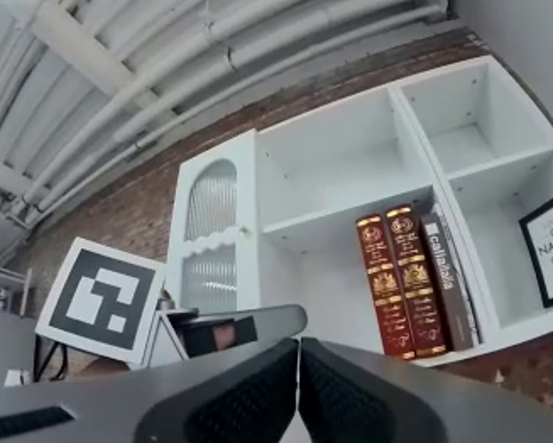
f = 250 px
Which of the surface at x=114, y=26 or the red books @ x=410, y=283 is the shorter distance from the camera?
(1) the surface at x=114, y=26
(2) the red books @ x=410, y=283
(2)

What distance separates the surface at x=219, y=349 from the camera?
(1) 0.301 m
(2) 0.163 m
(2)

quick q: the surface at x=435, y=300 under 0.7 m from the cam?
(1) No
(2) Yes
(2)

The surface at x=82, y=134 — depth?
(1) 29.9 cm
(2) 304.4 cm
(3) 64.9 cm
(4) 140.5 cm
(4)

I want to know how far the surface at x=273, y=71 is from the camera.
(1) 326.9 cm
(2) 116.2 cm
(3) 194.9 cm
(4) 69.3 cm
(2)

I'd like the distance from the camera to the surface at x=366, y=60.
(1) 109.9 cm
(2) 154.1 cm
(1)

